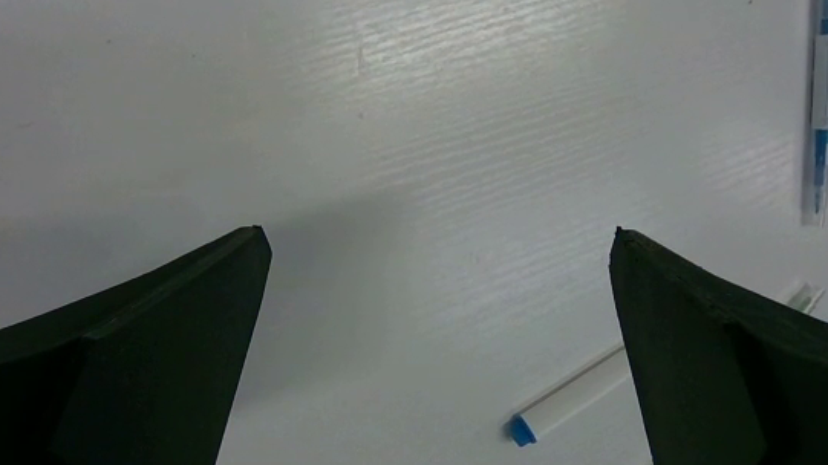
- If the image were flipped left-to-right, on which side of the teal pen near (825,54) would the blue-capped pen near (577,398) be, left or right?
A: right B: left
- A
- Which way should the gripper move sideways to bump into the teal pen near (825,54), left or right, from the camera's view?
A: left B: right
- B
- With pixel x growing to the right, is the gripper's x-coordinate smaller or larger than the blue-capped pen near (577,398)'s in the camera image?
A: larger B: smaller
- B
